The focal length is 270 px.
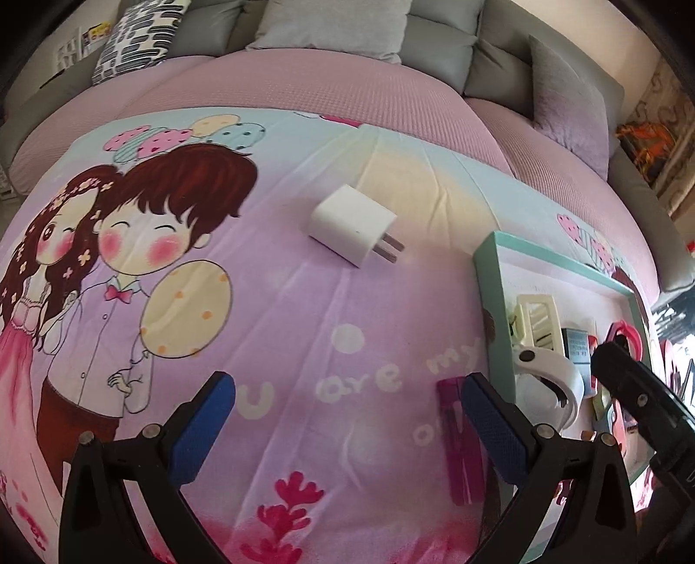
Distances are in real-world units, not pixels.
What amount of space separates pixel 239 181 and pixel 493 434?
0.224 metres

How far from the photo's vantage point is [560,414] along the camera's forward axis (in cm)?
12.2

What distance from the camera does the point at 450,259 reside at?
0.617 ft

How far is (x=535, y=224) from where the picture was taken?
0.238 meters

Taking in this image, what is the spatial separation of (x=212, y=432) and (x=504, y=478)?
0.347 ft

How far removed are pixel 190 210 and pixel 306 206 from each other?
88 mm

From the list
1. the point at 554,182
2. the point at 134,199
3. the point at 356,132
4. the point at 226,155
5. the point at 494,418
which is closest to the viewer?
the point at 494,418

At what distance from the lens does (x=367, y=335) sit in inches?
5.96

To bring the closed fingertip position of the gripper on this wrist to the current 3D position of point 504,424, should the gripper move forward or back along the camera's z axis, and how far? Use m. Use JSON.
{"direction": "back", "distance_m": 0.059}

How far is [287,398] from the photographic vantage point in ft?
0.420

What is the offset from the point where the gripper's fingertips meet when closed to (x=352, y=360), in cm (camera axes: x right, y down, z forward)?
(0.4, -0.1, 1.3)

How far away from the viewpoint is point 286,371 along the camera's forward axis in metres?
0.135

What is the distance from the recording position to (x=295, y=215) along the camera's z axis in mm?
178

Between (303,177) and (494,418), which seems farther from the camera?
(303,177)

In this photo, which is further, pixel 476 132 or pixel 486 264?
pixel 476 132

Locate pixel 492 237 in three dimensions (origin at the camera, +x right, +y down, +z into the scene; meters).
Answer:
(0.103, -0.043, 0.165)

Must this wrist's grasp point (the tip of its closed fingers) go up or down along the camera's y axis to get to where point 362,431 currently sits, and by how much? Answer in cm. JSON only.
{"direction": "down", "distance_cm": 3.4}

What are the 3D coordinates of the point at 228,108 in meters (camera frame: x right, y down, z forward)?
(-0.154, -0.249, 0.257)

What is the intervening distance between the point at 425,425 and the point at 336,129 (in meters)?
0.281

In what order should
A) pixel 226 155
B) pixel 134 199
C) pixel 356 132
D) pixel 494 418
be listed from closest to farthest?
1. pixel 494 418
2. pixel 134 199
3. pixel 226 155
4. pixel 356 132

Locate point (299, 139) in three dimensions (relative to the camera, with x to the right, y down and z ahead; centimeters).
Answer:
(-4.5, -15.6, 22.4)

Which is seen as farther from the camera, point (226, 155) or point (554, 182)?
point (554, 182)

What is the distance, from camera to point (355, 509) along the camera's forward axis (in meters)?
0.105

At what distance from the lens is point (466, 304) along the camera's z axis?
0.568 feet

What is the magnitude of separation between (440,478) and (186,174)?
0.285m

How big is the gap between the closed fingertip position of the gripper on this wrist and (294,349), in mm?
30

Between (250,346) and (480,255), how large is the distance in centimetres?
17.0
